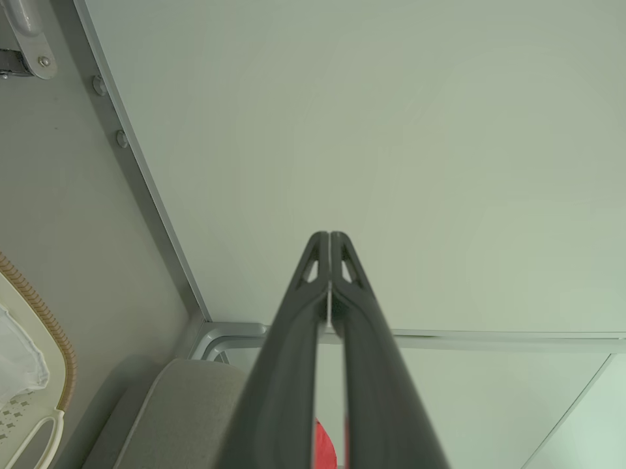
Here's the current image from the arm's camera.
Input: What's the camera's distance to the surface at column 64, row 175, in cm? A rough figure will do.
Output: 54 cm.
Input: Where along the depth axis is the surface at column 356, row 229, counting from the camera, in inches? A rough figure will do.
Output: 27 in.
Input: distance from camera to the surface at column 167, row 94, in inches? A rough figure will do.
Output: 22 in.
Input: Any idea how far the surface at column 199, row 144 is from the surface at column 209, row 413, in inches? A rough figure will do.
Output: 20 in.
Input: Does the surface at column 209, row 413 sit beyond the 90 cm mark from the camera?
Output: Nope.
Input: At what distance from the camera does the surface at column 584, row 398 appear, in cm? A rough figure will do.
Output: 89 cm.
